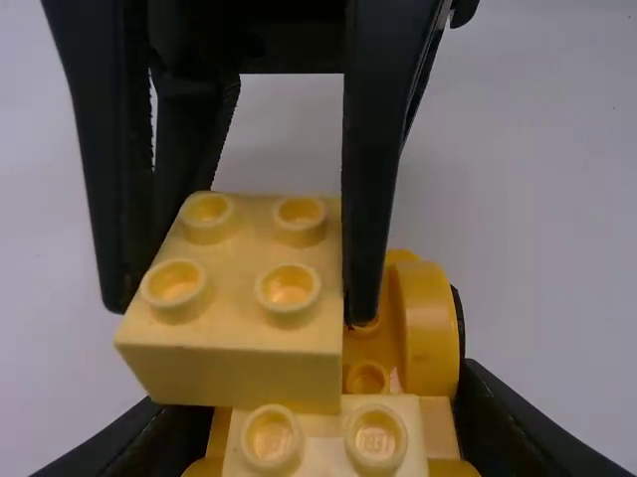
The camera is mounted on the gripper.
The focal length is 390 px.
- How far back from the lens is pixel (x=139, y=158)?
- 6.3 cm.
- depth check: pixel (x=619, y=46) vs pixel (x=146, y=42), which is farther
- Pixel (x=619, y=46).
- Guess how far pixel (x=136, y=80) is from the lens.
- 6.1 cm.
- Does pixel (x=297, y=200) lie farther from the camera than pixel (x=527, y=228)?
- No.
